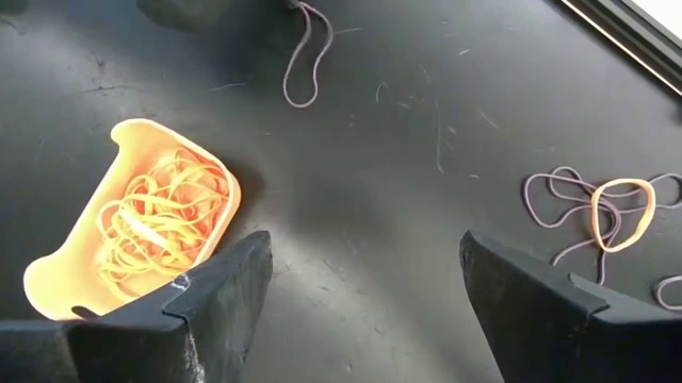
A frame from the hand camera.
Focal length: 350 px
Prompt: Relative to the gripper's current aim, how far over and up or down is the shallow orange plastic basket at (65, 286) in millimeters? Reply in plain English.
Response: The horizontal and vertical correction to target the shallow orange plastic basket at (65, 286) is 222mm left and 105mm down.

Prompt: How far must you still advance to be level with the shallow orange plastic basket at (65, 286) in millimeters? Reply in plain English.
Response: In the gripper's forward direction, the gap from the tips to the shallow orange plastic basket at (65, 286) measures 123mm.

